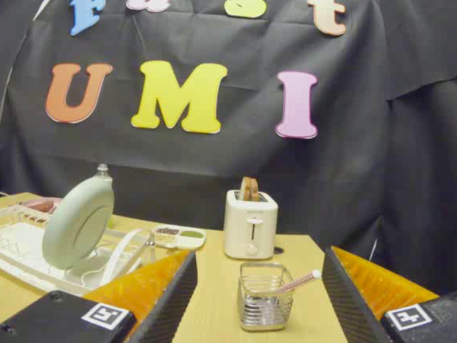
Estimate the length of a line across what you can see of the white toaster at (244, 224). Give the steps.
True size ≈ 12.3 cm
Opposite edges: (224, 223), (276, 227)
Apparent size = √((276 - 224)² + (227 - 223)²) = 52 px
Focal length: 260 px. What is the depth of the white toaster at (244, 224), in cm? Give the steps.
Distance = focal length · true size / apparent size = 260 · 12.3 / 52 = 61.5 cm
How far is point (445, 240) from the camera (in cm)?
57.7
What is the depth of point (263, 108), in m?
0.942
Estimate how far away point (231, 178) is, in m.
0.916
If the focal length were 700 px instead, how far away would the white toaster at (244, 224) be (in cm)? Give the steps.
Distance = focal length · true size / apparent size = 700 · 12.3 / 52 = 165.6 cm
